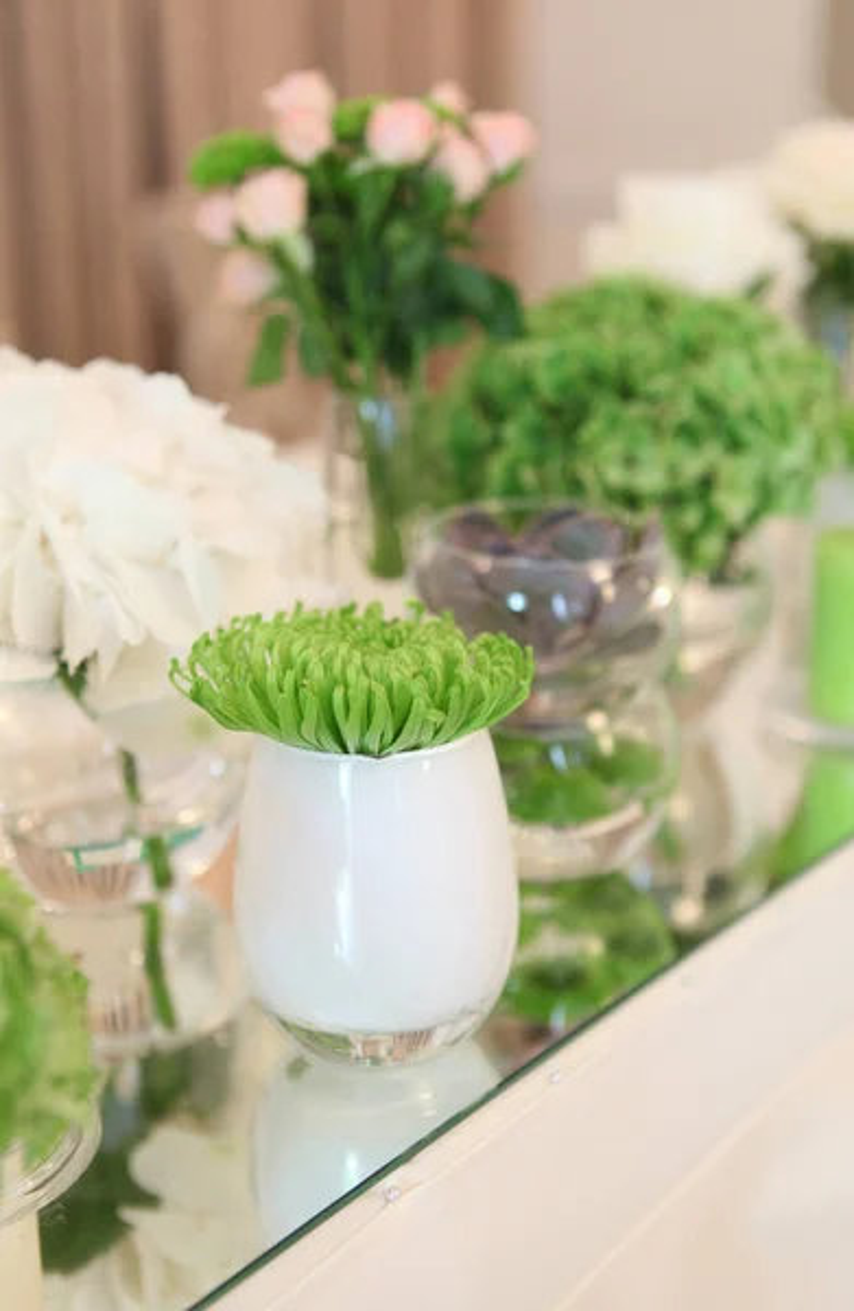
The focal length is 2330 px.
[request] What distance separates the white ceramic vase at [376, 894] from the camera?
[reply] 0.784m
[request] I need the width of the white ceramic vase at [376, 894].
[reply] 0.095m
[request] how long the green plant in glass container at [361, 256] is?
[reply] 0.242m
[request] Need to know how long the green foliage arrangement at [357, 680] is before moving on.
[reply] 0.116m
[request] What's the actual width across the glass bowl with dark stones at [558, 593]?
[reply] 0.114m
[request] What is the distance between the green plant in glass container at [361, 256] and the green foliage arrangement at [357, 680], measured point to point?
[reply] 0.409m
